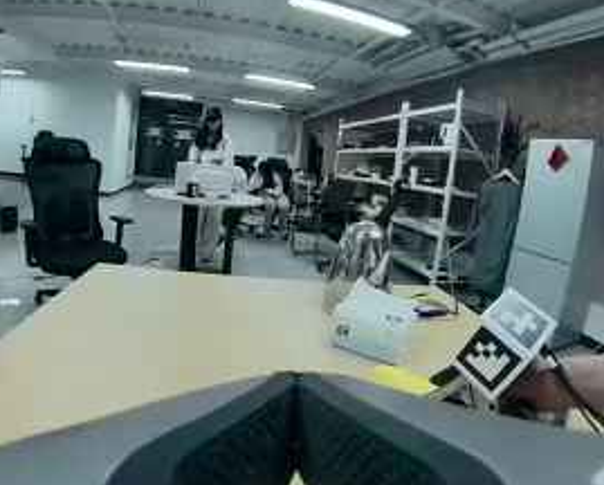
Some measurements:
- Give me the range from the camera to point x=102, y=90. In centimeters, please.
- It's 450 centimeters away.
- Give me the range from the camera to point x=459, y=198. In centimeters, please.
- It's 358 centimeters away.
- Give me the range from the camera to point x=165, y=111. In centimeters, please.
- It's 491 centimeters away.
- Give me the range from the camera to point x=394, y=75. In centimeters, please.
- It's 449 centimeters away.
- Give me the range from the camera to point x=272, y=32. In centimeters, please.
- It's 379 centimeters away.
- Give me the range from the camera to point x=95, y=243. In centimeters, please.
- It's 198 centimeters away.
